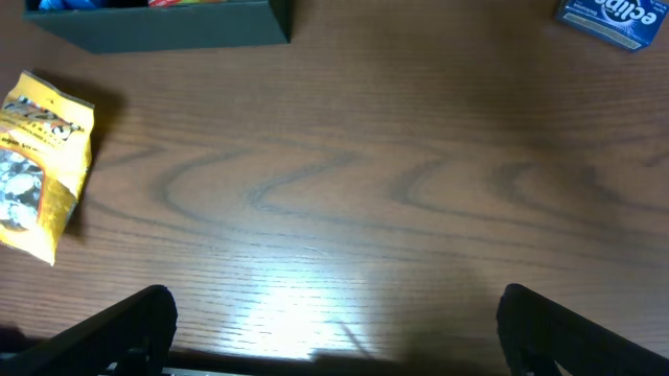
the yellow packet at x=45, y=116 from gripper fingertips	35.5 cm
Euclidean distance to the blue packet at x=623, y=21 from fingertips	35.6 cm
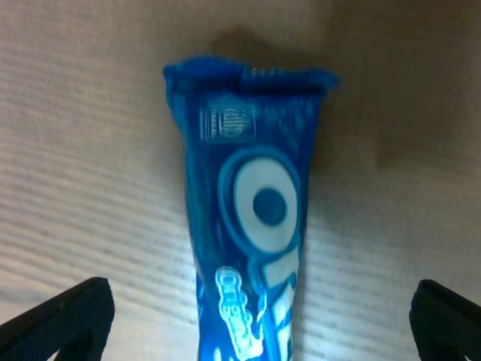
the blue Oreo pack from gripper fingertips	5.5 cm
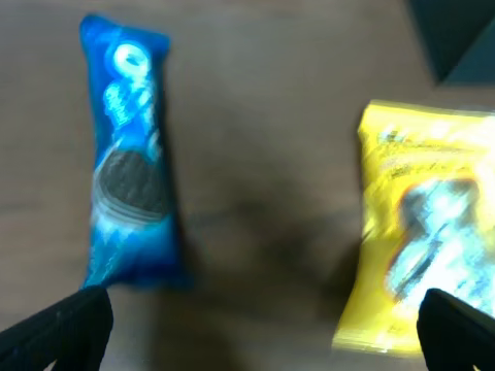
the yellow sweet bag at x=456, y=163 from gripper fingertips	14.7 cm
